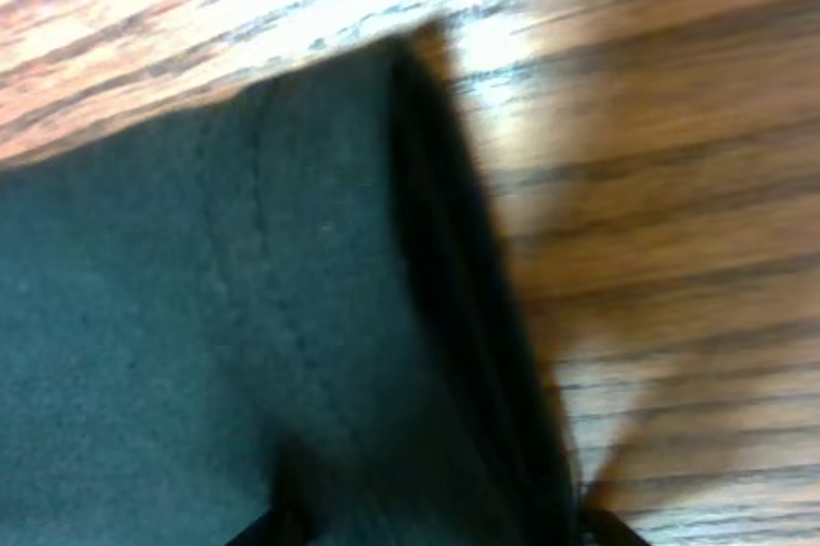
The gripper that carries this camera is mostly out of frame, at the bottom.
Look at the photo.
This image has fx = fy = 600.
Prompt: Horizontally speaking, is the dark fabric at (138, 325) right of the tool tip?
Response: No

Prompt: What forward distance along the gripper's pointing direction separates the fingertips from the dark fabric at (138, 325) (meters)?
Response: 0.005 m along the approach axis.

